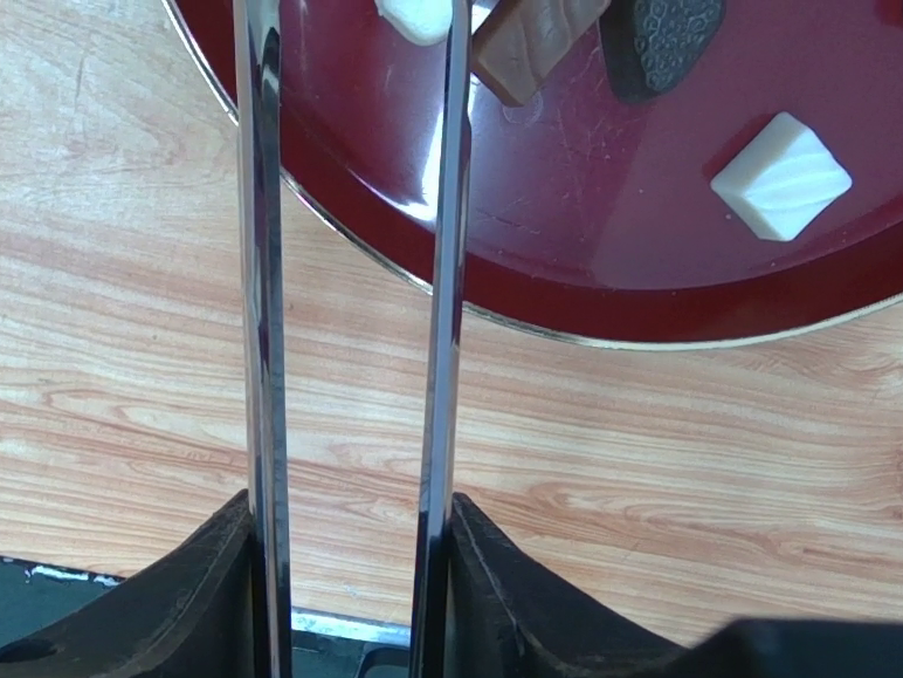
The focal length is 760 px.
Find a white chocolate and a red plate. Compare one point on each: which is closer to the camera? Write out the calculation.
White chocolate: pixel (783, 179), depth: about 20.9 cm
Red plate: pixel (617, 261), depth: about 23.8 cm
Compare the depths: 20.9 < 23.8
Answer: white chocolate
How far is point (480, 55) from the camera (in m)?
0.193
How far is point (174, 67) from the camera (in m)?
0.210
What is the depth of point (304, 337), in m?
0.251
